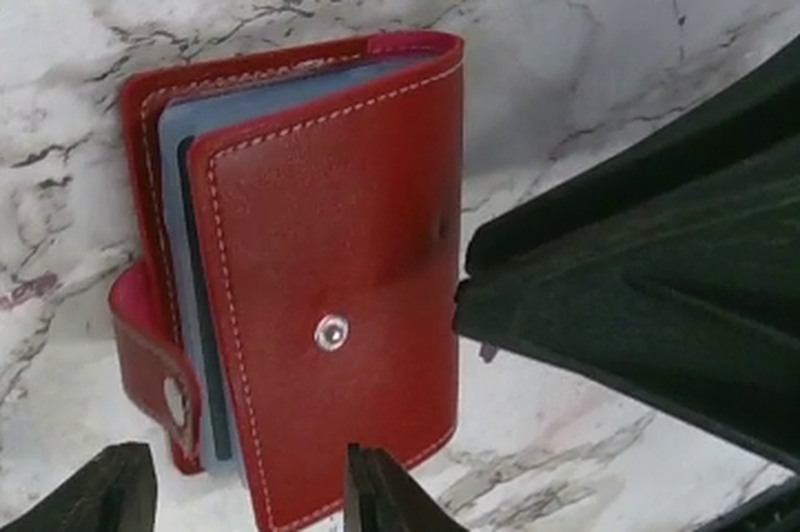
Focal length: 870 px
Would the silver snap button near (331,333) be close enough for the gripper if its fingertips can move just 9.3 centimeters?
Yes.

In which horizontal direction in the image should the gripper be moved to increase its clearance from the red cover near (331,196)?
Left.

